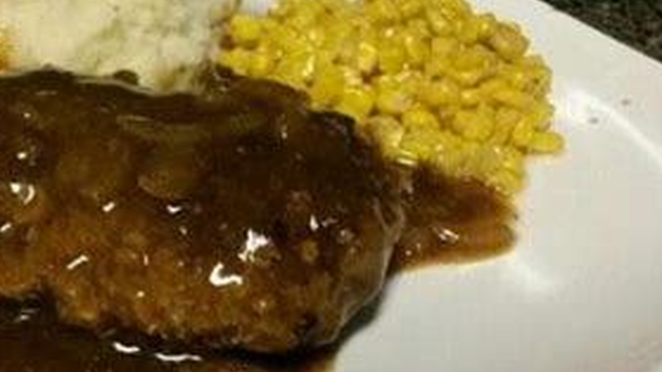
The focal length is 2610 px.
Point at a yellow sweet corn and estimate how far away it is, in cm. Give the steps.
Position in the image: (409, 74)
Edges: (236, 15), (561, 136)
Apparent size = √((561 − 236)² + (136 − 15)²) = 347 px
Physical size ≈ 9.7 cm
Distance from the camera = focal length × physical size / apparent size = 2610 × 9.7 / 347 = 73.0 cm
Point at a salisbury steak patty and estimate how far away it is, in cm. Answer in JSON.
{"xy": [153, 204], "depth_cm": 63.8}
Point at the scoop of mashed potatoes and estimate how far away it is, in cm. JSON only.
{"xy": [51, 13], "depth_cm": 72.1}
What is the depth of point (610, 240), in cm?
67.7
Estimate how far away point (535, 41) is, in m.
0.748
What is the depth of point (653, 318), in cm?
64.2
